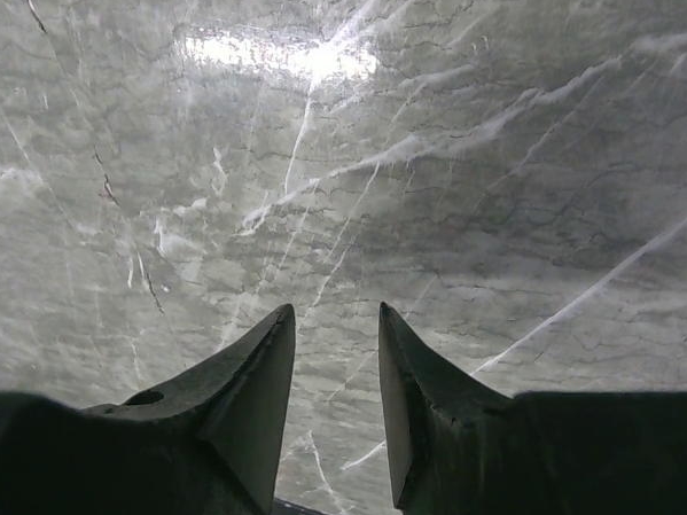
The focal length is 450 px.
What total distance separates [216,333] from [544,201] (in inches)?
6.68

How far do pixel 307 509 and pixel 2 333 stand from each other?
0.898ft

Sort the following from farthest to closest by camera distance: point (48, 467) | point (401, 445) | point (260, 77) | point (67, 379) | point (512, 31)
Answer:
point (67, 379)
point (260, 77)
point (512, 31)
point (401, 445)
point (48, 467)

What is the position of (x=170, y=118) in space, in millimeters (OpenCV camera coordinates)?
(-57, -46, 149)

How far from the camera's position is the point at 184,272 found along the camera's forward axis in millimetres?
205

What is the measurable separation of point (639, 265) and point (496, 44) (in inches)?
3.15

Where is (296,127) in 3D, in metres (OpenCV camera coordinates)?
(-0.014, -0.039, 0.137)

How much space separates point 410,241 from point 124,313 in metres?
0.17

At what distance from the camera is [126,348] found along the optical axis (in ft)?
0.90

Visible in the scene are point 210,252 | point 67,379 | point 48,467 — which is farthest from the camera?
point 67,379

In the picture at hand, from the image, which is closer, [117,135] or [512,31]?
[512,31]

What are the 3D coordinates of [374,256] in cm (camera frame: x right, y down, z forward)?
(1.1, 0.0, 16.3)

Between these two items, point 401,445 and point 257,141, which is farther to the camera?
point 257,141

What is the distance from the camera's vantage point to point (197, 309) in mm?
221

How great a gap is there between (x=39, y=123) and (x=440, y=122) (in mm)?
147

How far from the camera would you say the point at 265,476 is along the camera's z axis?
10.4 cm

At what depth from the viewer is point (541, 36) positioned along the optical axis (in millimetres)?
102

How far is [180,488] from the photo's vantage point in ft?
0.20

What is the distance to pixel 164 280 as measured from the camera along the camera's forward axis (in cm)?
21.3

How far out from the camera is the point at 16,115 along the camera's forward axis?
6.64 inches

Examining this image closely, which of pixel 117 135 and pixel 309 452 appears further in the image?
pixel 309 452

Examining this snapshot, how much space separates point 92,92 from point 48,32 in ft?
0.06

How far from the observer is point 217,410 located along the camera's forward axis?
70 millimetres
